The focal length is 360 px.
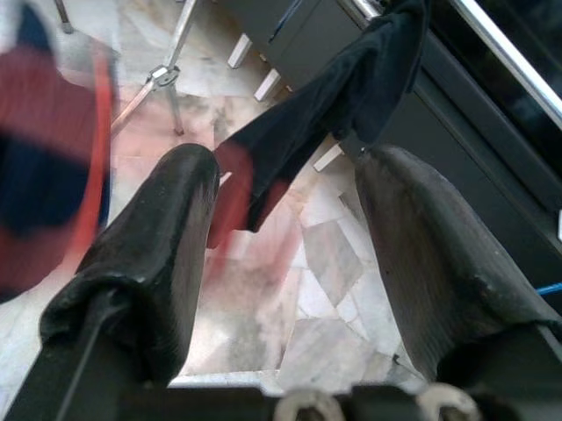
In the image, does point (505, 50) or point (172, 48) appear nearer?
point (505, 50)

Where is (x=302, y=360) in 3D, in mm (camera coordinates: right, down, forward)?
(61, 437, 990)

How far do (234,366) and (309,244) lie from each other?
489 mm

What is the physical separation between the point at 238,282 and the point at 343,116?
614 millimetres

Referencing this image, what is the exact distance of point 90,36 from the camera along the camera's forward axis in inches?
45.68

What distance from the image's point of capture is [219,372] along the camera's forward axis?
859 mm

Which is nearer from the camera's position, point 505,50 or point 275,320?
point 505,50

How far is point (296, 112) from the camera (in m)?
0.528

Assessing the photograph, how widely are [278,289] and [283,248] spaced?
0.146 meters

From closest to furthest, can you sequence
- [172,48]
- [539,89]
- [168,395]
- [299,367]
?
[168,395], [539,89], [172,48], [299,367]

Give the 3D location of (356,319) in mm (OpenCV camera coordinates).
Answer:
(253, 383, 1181)

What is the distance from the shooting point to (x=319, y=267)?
1.207m

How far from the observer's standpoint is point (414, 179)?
7.3 centimetres

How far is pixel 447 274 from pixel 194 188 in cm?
5.2

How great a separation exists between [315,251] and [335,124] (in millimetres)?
723

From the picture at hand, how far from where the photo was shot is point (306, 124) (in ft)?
1.806

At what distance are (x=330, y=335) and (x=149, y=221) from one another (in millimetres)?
1113

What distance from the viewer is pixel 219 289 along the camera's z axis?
3.151ft

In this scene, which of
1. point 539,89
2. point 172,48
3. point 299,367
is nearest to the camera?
point 539,89

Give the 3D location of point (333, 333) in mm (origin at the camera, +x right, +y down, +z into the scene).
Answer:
(162, 399, 1097)

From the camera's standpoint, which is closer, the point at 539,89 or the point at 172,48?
the point at 539,89

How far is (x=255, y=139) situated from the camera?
561 mm

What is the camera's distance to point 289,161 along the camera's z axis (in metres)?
0.634
